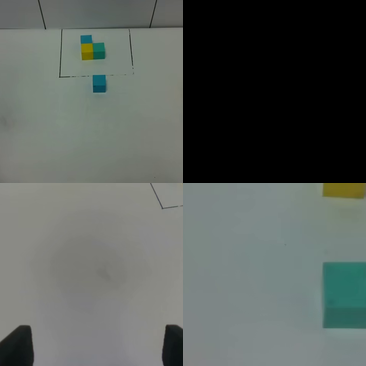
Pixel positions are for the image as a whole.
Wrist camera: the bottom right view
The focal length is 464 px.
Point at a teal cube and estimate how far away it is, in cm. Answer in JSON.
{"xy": [348, 294], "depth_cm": 36.0}
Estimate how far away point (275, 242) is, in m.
0.44
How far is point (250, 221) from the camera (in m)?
0.45
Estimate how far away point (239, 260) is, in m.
0.42
